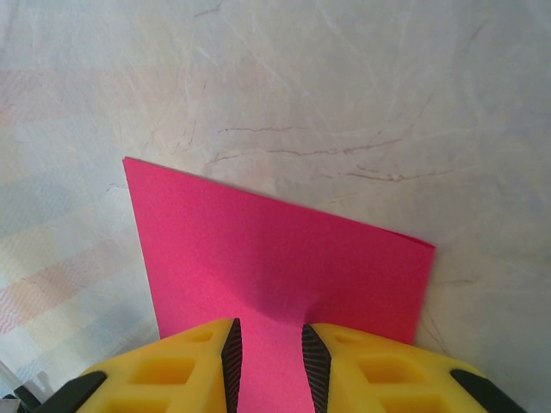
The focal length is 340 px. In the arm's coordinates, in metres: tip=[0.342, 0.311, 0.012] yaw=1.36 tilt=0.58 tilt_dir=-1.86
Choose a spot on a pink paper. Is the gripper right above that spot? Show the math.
Pink paper: pixel (280, 266)
Going straight down, the gripper lands at: (283, 327)
Error right in the image ≈ 0.000 m
Error up in the image ≈ 0.021 m
Image right, in the arm's axes = (cos(yaw), sin(yaw)) = (cos(1.36), sin(1.36)) = (0.209, 0.978)
Image up, in the arm's axes = (-sin(yaw), cos(yaw)) = (-0.978, 0.209)
Move = error right * image right + error up * image up = 0.000 * (0.209, 0.978) + 0.021 * (-0.978, 0.209) = (-0.021, 0.004) m
Target = tip + move = (0.342, 0.311) + (-0.021, 0.004) = (0.321, 0.315) m
Length of the move = sqrt((-0.021)^2 + 0.004^2) = 0.021 m
Lined up (within 0.02 m)? 0.021 >= 0.02, so no
